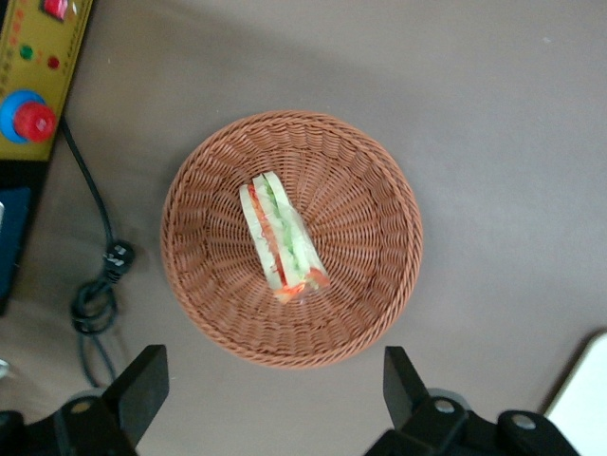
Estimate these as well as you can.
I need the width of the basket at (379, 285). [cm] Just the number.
29.2
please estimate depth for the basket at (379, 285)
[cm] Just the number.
43.5
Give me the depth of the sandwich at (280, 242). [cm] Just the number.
35.8
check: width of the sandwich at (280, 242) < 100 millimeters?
yes
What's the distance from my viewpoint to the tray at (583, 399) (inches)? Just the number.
18.2
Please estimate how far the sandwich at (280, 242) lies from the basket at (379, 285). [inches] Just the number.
5.7
